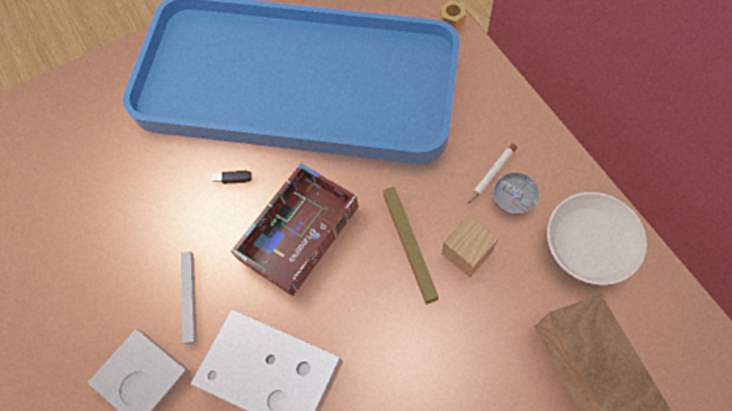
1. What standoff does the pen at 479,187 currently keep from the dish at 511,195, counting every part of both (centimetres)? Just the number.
0.7
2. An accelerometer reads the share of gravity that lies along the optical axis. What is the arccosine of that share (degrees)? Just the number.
24
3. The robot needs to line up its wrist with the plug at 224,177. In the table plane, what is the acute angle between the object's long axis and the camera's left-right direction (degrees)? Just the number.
3
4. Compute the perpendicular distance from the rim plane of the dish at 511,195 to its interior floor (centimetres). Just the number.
0.9
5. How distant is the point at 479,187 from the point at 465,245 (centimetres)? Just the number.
9.2
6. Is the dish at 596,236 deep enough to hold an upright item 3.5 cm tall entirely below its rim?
No.
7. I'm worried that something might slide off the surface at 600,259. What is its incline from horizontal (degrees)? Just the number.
0
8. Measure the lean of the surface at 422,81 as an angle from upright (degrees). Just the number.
90
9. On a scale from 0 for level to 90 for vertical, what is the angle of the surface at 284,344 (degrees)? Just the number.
0
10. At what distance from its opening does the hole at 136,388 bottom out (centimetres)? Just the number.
0.3
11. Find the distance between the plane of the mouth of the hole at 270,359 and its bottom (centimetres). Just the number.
1.2
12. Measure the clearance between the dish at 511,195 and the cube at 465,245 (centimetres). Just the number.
4.4
